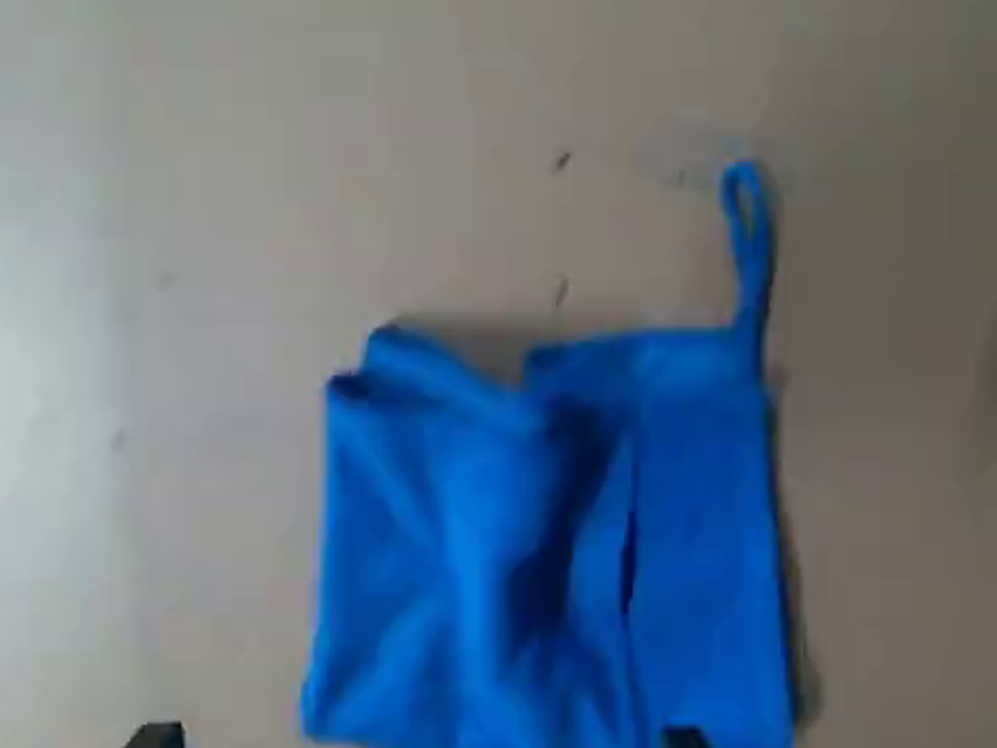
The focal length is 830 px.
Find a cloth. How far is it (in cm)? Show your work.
Location: (548, 561)
Edges: (326, 491), (771, 472)
Size in pixels = sqrt((771 - 326)**2 + (491 - 472)**2) = 445 px
Actual size ~ 13.5 cm
Depth = focal length * actual size / size in pixels = 830 * 13.5 / 445 = 25.2 cm
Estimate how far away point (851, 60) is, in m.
0.215
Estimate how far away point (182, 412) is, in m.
0.261
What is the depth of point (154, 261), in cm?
24.6
